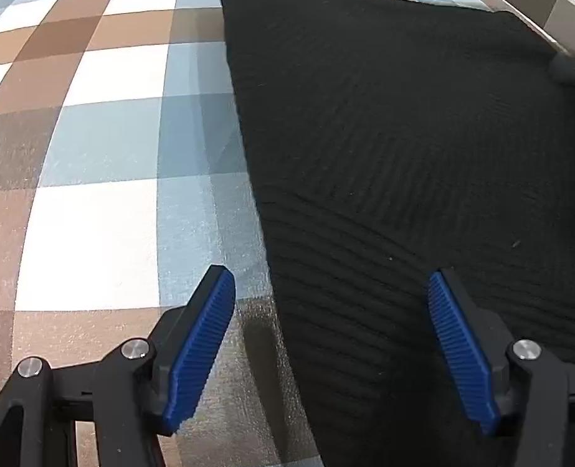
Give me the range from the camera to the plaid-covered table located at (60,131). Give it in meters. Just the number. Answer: 0.214
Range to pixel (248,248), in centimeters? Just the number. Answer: 18.7
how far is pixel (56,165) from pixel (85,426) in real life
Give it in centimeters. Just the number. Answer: 14.7
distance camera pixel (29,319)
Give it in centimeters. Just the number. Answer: 14.7
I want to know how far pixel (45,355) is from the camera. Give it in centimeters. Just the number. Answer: 14.0
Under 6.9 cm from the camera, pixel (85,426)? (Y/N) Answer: N.
